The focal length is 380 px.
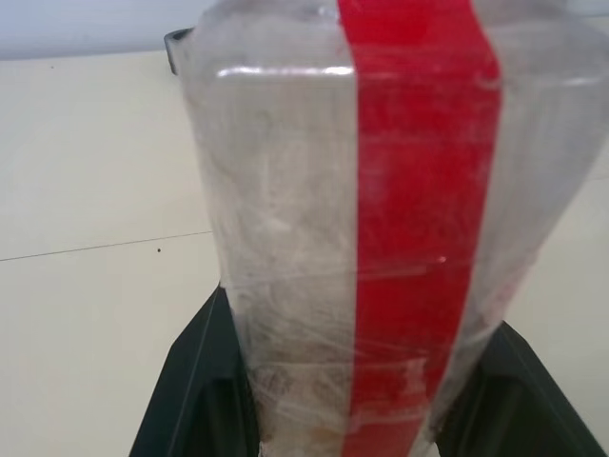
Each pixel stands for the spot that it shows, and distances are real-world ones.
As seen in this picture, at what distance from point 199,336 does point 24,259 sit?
0.655 feet

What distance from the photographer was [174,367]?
0.062 m

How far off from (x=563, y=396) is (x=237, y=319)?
0.057 m

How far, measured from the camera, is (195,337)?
0.218 feet

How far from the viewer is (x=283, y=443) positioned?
6.9cm

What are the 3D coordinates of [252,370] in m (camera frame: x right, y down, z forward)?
(-0.009, 0.024, 0.064)

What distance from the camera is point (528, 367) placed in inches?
2.60

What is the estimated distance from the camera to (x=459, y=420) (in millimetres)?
67

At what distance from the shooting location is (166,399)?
0.057 m

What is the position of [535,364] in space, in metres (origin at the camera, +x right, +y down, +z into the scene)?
(0.041, 0.024, 0.067)

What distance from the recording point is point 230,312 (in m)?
0.069

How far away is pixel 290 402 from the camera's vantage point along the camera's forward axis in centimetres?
6.4

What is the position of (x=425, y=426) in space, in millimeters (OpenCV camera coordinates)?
(21, 35, 67)

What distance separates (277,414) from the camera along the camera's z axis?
6.6 cm
